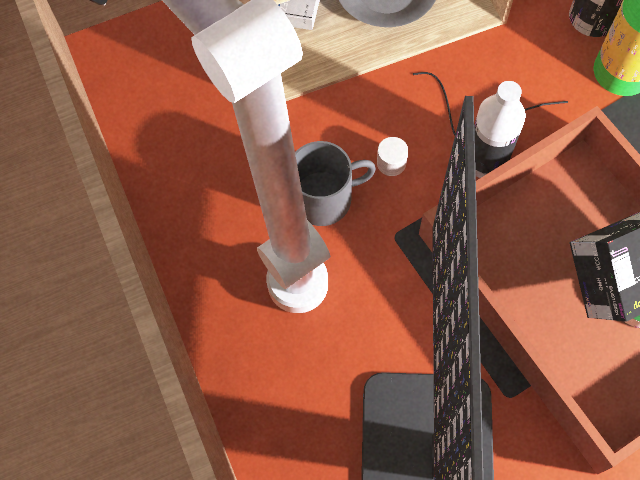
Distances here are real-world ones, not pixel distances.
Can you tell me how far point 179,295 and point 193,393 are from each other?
0.859 ft

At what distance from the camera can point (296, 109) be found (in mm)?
1392

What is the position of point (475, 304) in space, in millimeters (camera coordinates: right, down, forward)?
(133, 55, 785)

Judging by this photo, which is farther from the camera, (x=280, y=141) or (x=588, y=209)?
(x=588, y=209)

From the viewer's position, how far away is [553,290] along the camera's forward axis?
127.4cm

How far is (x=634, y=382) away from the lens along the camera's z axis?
4.020 feet

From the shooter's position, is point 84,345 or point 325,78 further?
point 84,345

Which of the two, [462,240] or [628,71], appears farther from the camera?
[628,71]

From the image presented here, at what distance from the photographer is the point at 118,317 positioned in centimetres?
226.0

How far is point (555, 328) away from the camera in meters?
1.25

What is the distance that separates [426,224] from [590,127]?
0.29 metres

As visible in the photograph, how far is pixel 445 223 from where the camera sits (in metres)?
1.00

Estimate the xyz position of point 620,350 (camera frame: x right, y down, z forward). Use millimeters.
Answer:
(406, 149, 1241)

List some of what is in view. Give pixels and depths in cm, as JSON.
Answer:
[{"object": "cylinder", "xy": [392, 156], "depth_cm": 131.4}]

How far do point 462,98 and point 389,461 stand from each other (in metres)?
0.56

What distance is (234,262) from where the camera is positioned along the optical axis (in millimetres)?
1304

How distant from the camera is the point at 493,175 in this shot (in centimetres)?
126.1

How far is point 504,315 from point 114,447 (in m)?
1.26
